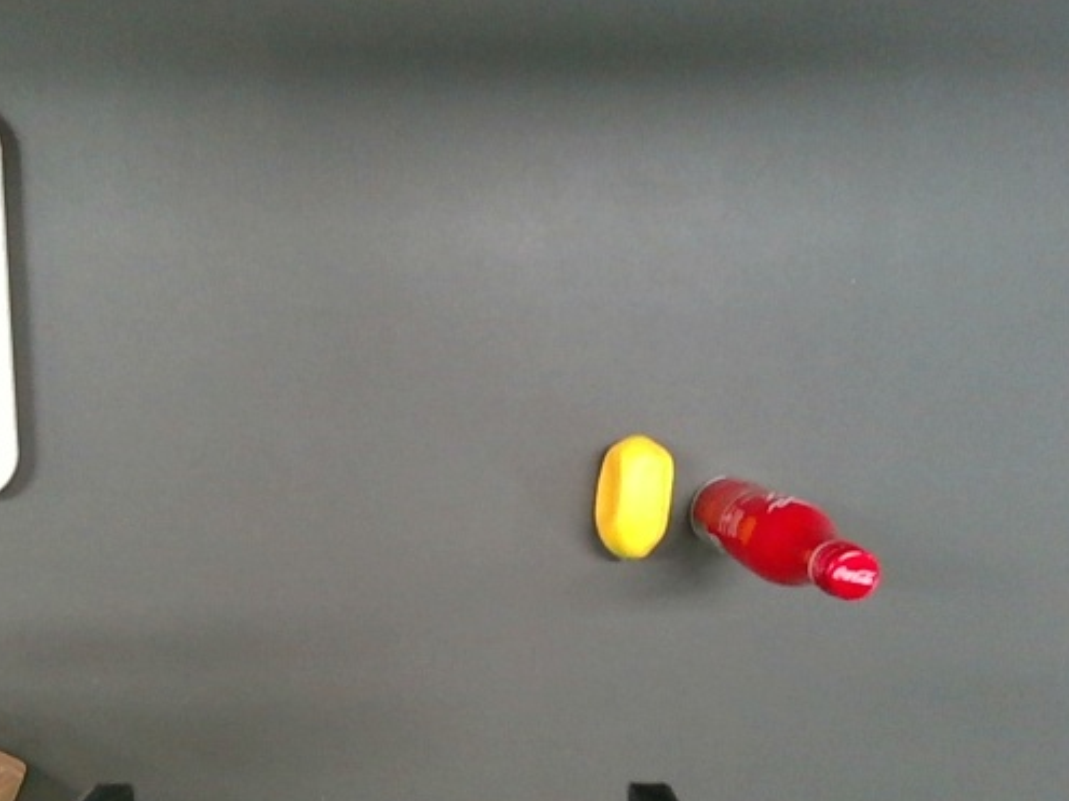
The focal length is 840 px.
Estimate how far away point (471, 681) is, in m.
0.607
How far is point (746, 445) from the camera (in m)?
0.584
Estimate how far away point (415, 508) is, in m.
0.587
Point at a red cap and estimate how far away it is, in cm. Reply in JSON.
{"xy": [843, 568], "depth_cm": 40.5}
